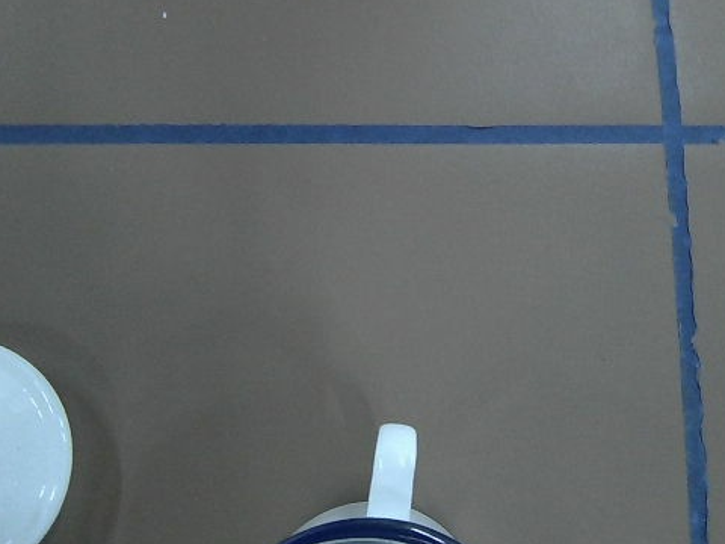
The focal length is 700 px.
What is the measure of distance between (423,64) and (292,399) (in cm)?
17.4

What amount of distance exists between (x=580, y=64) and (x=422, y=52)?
0.079m

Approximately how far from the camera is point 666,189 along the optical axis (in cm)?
33.4

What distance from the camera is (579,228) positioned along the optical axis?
33.1 cm

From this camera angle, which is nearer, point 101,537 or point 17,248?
point 101,537

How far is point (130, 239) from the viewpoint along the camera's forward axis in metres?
0.336

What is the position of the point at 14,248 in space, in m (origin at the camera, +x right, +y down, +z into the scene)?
(-0.160, -0.010, 0.336)

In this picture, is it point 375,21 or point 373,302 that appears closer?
point 373,302

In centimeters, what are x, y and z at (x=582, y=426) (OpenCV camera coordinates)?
(10.1, 7.1, 31.3)

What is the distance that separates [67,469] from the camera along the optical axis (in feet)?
1.027

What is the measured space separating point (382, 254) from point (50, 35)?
194mm

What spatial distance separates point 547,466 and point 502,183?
0.134 m

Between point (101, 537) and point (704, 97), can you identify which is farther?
point (704, 97)

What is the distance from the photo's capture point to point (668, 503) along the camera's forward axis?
30.5cm

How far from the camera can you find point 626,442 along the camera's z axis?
1.020ft

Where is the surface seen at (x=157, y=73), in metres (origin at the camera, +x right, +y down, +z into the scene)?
(-0.098, -0.096, 0.352)

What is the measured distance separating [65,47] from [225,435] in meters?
0.203

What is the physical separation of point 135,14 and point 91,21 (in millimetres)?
21

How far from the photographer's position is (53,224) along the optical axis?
33.8cm

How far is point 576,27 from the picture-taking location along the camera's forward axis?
13.89 inches

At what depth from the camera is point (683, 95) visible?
34.4 cm
